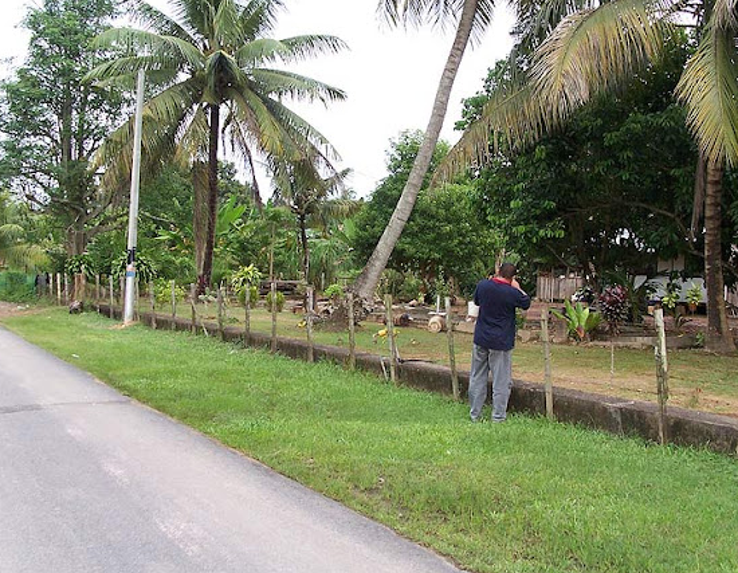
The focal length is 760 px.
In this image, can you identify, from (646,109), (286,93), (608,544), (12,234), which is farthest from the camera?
(12,234)

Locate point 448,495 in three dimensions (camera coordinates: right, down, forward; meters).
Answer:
(0.54, 1.41, 5.07)

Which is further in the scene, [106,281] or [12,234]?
[12,234]

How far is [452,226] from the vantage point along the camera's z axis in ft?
87.1

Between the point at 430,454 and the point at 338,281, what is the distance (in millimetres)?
24888

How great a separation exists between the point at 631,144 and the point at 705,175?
1.35 metres

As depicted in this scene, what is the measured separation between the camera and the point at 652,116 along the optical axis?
13.0m

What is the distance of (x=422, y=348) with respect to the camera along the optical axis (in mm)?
13877

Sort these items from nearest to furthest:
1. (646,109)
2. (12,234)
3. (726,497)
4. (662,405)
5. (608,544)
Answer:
(608,544) → (726,497) → (662,405) → (646,109) → (12,234)

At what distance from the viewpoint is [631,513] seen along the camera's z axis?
4635 mm

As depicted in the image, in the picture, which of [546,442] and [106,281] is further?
[106,281]

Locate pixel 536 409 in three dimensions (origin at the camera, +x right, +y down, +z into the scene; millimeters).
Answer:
(1710, 1263, 7693)

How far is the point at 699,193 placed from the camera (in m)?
13.0

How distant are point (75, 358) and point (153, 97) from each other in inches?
378

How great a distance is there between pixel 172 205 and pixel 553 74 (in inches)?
936

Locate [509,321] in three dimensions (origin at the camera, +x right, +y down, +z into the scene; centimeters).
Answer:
(141, 35, 756)

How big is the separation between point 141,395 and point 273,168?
12.8m

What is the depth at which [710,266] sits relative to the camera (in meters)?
12.7

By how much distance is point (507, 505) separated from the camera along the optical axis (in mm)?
4895

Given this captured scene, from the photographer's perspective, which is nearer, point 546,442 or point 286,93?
point 546,442

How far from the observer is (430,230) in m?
26.5

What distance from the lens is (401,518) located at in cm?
483

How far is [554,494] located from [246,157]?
18.6m
